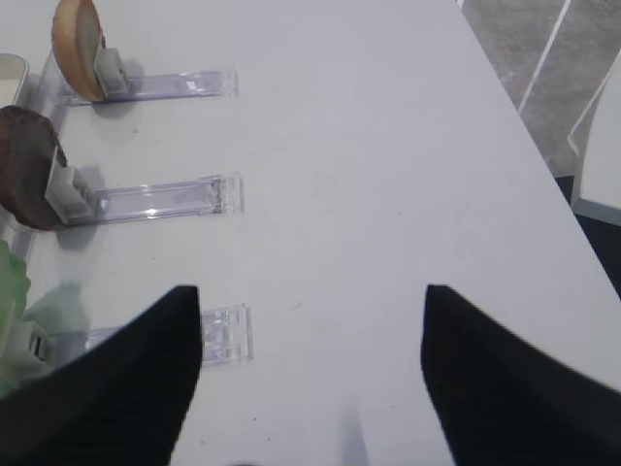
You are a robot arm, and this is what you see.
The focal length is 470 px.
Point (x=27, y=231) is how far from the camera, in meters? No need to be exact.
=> 0.38 meters.
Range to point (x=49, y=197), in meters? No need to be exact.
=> 0.35 meters.
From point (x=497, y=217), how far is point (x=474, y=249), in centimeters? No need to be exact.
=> 4 centimeters.
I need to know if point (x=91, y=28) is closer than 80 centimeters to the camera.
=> Yes.
